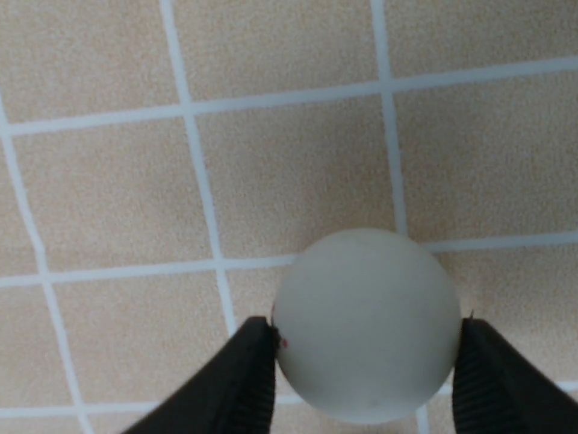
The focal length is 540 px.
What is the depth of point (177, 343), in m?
0.15
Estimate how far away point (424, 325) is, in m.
0.10
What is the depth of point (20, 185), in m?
0.14
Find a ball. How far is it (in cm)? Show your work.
Pixel: (366, 314)
Edge pixels: (274, 326), (460, 326)
Span in pixels = 460 - 274 = 186 px
Actual span ≈ 3.7 cm
Depth = focal length · actual span / span in pixels = 540 · 3.7 / 186 = 10.7 cm
